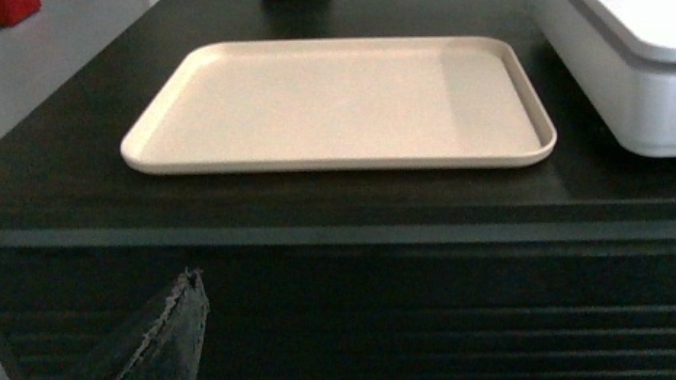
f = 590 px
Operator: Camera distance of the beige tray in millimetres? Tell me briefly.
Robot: Maybe 478 millimeters.
